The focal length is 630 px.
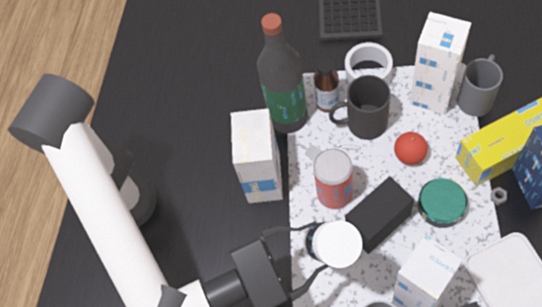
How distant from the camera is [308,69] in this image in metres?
1.28

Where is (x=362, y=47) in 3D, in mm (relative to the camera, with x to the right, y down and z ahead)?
(181, -209, 1236)

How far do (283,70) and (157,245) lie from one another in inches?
15.38

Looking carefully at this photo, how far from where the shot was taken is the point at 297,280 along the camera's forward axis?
1.09 metres

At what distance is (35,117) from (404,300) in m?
0.60

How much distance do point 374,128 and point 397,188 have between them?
143mm

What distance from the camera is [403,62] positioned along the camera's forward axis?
4.147 feet

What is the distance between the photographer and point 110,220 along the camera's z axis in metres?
0.88

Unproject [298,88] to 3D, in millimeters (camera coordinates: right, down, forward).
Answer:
(48, -114, 1099)

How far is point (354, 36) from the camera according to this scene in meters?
1.29

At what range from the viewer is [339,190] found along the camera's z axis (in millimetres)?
1061

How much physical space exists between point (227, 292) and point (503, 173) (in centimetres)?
56.0

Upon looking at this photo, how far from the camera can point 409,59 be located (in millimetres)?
1266

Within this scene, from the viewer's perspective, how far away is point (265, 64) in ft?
3.43

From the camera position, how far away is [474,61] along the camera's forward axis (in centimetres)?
113.3

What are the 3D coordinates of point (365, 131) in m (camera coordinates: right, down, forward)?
(0.175, -0.040, 1.167)
